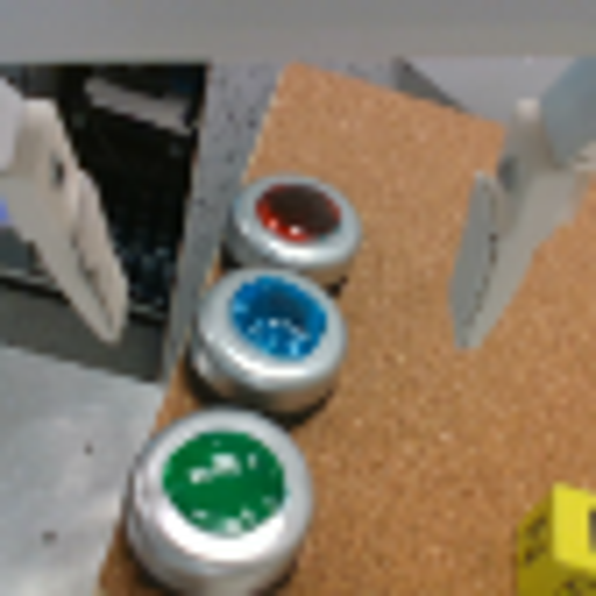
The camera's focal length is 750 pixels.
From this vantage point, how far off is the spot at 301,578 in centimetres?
29.2
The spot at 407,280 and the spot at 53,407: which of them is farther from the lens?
spot at 53,407
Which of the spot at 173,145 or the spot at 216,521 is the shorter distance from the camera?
spot at 216,521
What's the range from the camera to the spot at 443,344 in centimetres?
39.3
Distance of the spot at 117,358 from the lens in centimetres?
191.7
